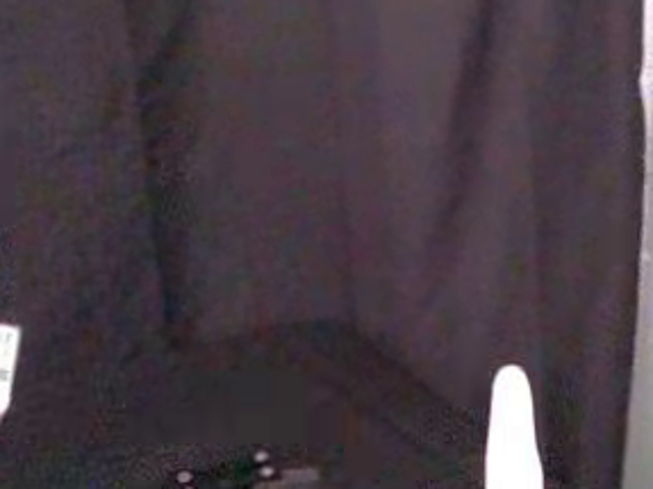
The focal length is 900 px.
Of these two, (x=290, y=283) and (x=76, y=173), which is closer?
(x=76, y=173)

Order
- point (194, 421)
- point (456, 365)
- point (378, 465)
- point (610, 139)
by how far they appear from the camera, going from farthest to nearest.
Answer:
1. point (456, 365)
2. point (610, 139)
3. point (194, 421)
4. point (378, 465)

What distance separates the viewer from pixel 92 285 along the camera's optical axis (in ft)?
2.69

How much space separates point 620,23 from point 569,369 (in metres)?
0.36

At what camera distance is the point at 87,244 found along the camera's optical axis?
2.646 feet

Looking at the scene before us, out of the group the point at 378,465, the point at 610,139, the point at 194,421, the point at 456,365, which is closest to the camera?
the point at 378,465

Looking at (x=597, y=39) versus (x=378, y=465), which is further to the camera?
(x=597, y=39)

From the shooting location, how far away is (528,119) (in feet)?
2.77

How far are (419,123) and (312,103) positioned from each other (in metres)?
0.10

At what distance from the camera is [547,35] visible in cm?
81.6

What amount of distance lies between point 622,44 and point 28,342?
0.60 metres

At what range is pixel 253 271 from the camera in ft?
2.84

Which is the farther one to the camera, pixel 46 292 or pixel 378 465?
pixel 46 292

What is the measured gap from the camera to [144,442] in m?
0.74

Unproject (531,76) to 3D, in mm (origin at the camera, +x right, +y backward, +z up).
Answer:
(194, -825, 160)

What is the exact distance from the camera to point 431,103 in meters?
0.83

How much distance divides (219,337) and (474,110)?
32.5cm

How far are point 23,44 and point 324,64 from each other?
24.7cm

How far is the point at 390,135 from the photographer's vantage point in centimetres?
83.3

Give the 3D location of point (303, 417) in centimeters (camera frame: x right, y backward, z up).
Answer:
(-1.7, -75.6, -14.1)

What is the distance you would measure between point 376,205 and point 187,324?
208 mm

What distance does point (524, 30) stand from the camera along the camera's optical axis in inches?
31.75

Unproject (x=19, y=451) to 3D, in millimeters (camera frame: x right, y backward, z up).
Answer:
(-236, -746, -160)
